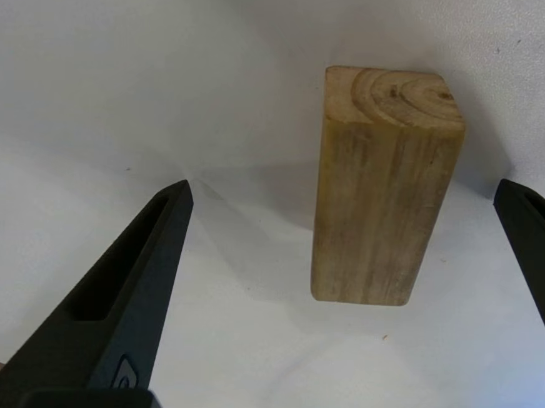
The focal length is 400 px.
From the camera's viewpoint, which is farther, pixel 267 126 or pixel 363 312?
pixel 363 312

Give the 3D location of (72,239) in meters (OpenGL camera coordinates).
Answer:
(-0.072, -0.013, -0.154)

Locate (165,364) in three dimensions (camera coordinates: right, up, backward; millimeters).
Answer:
(-54, -82, -209)

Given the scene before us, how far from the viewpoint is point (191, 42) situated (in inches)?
4.06

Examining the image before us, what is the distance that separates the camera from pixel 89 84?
114 millimetres

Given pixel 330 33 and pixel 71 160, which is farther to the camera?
pixel 71 160

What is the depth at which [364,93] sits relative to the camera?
3.46 inches

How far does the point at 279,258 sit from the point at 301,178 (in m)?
0.038

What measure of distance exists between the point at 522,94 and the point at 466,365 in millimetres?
146

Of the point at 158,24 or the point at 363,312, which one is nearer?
the point at 158,24

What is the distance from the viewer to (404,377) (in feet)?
0.664

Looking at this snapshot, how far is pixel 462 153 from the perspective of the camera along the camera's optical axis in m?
0.115

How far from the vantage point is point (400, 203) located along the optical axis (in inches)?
3.53

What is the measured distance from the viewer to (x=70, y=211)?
14.5 centimetres

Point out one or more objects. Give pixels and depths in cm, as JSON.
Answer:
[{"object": "light-brown wooden block", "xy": [382, 187], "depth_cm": 8.7}]

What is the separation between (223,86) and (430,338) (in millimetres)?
144

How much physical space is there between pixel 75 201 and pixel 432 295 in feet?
0.448

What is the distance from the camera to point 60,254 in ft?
0.526
